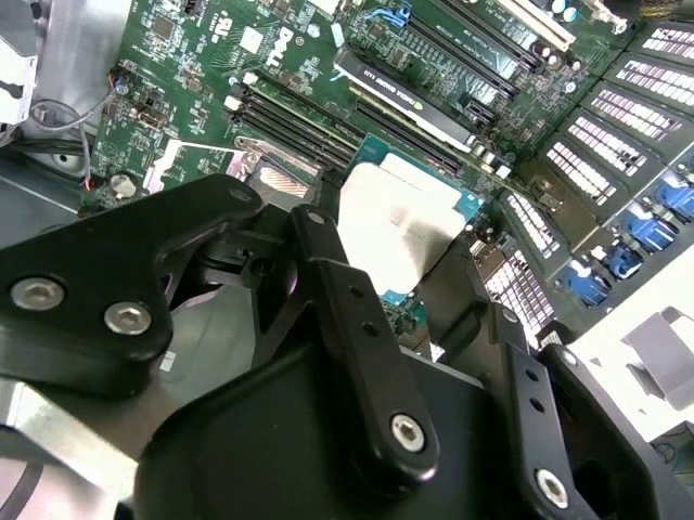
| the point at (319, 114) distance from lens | 11.9 inches. |
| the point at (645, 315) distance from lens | 7.8 inches. |
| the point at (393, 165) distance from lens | 5.7 inches. |
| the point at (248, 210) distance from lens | 4.2 inches. |
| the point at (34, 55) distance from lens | 8.7 inches. |
